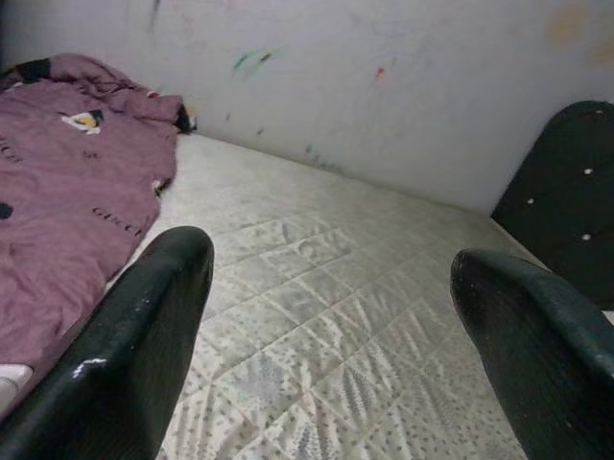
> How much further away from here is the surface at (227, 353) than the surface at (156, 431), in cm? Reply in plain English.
Estimated 50.5 cm.
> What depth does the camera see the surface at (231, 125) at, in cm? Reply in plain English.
It's about 136.4 cm away.
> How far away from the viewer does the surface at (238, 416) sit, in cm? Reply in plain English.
Close to 49.7 cm.
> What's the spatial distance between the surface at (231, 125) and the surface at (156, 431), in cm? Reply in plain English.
137.5 cm or so.
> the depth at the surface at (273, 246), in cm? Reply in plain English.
Estimated at 87.9 cm.
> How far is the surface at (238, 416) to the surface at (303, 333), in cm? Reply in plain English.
Best guess: 20.1 cm.
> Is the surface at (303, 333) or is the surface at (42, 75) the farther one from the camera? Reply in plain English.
The surface at (42, 75) is the farther one.
